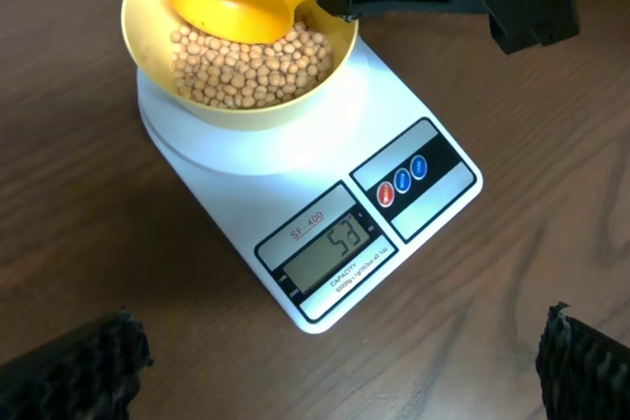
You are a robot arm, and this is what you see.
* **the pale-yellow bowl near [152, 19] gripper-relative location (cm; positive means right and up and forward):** [-10.6, 5.8, 17.3]
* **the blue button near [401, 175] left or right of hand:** right
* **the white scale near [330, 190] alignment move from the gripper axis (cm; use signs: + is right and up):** [-0.9, -3.7]
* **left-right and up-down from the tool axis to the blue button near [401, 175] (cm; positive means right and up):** [3.4, -3.3]
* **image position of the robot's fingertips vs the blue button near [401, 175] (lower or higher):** lower
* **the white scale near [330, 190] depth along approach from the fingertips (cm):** 15.6
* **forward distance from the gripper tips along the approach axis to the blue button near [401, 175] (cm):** 17.1
